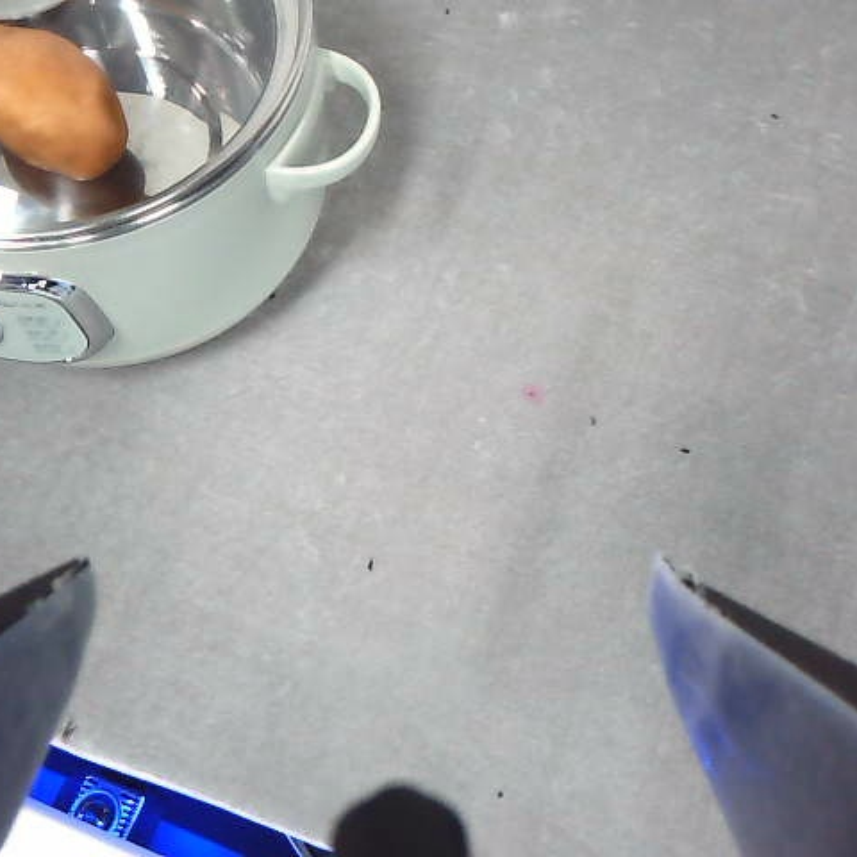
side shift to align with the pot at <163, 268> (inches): left: 4
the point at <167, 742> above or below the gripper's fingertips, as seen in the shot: below
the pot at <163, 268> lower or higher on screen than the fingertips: higher
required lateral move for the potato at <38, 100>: left
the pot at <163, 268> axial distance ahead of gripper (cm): 24
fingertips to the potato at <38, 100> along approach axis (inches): 11
